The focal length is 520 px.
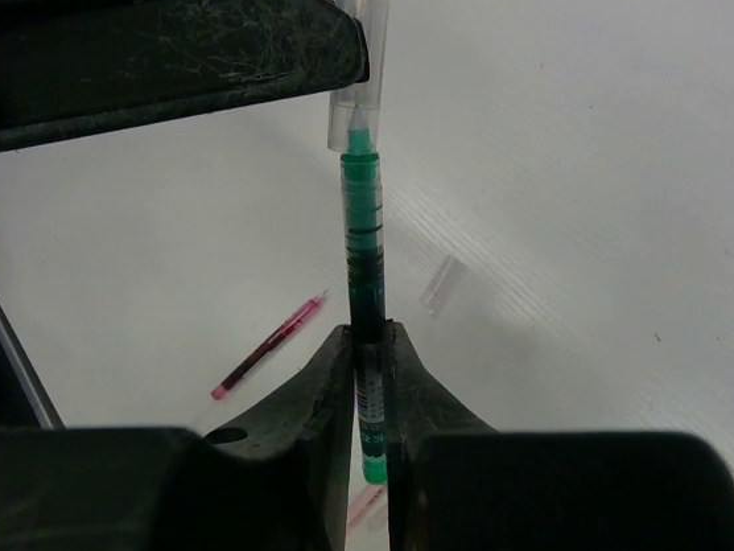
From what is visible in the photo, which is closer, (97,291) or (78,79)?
(78,79)

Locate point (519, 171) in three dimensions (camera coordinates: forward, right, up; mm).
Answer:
(365, 109, 74)

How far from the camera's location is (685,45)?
1.123 feet

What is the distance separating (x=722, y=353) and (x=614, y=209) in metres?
0.108

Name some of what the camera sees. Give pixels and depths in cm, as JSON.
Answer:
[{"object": "thin green stick pen", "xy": [361, 230], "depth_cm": 12.4}]

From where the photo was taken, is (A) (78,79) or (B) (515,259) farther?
(B) (515,259)

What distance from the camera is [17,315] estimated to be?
1.712 ft

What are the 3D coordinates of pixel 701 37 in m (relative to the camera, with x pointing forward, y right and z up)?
(0.340, 0.228, 0.162)

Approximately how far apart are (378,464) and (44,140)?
0.122 metres

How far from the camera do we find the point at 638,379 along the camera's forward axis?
308 millimetres

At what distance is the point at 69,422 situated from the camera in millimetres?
466

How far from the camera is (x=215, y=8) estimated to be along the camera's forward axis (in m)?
0.096

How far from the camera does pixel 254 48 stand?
98 mm

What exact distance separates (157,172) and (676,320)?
44.5 centimetres

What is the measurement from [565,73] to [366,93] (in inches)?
12.47

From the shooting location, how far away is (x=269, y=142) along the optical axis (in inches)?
17.88

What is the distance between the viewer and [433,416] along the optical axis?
8.2 cm

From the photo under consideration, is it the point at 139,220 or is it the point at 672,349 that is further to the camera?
the point at 139,220
